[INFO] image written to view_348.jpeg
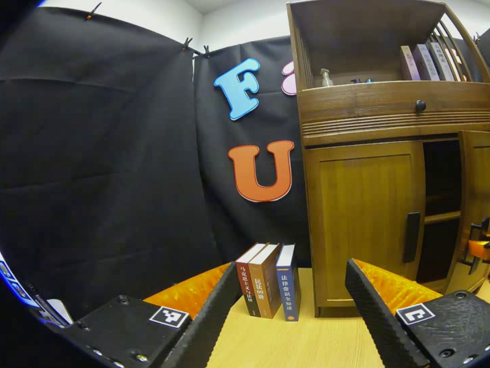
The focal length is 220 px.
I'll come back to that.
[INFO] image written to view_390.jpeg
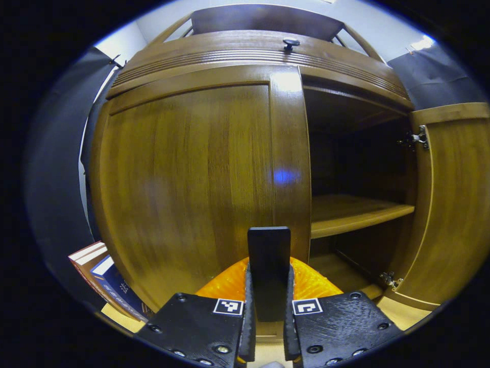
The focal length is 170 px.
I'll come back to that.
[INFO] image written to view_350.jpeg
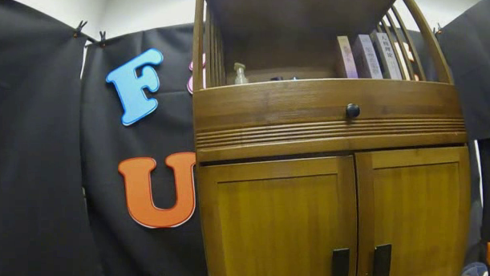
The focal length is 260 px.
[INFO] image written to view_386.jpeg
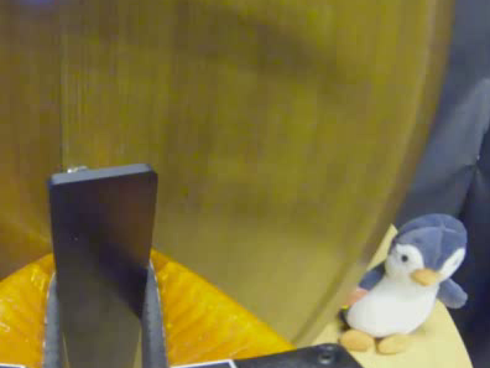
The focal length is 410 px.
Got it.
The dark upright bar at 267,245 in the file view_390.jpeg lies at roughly 10 centimeters from the camera.
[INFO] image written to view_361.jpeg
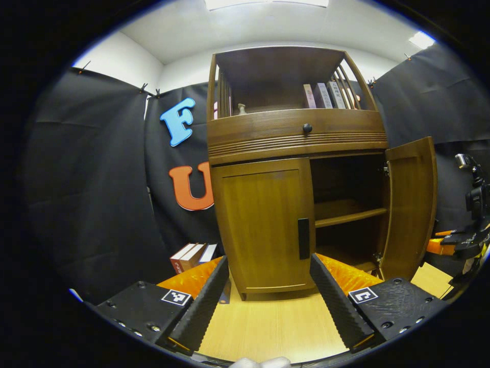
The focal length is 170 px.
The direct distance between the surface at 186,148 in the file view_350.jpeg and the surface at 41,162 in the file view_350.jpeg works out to 52 centimeters.
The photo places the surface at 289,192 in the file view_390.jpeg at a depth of 13 centimeters.
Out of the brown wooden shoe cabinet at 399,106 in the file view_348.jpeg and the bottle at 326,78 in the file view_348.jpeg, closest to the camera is the brown wooden shoe cabinet.
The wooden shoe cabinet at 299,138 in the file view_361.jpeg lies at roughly 40 centimeters from the camera.
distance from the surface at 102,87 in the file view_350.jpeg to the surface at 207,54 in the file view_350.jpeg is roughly 62 centimeters
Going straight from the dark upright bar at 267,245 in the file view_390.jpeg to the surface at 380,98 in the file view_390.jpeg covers 29 centimeters.
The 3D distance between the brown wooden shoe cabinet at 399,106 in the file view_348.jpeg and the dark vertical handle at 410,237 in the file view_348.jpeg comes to 33 centimeters.
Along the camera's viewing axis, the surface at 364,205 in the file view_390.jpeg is 25 centimeters out.
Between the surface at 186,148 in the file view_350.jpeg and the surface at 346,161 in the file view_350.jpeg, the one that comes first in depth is the surface at 346,161 in the file view_350.jpeg.
